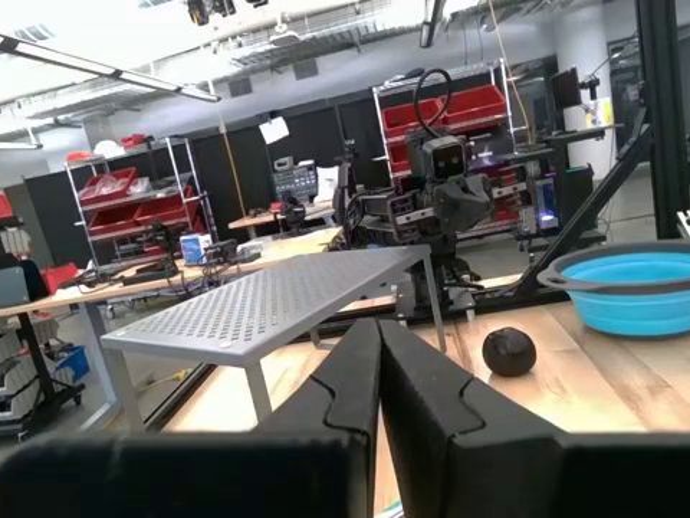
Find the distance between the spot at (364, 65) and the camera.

It's 4.8 meters away.

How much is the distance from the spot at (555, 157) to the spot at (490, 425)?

Approximately 4.0 meters.

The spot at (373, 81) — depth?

The camera is 4.8 meters from the spot at (373, 81).

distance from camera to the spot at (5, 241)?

Estimated at 2.6 meters.

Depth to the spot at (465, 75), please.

Around 4.4 meters.

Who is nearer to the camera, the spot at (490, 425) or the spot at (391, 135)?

Looks like the spot at (490, 425).

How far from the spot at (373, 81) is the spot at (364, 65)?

Around 0.2 meters.

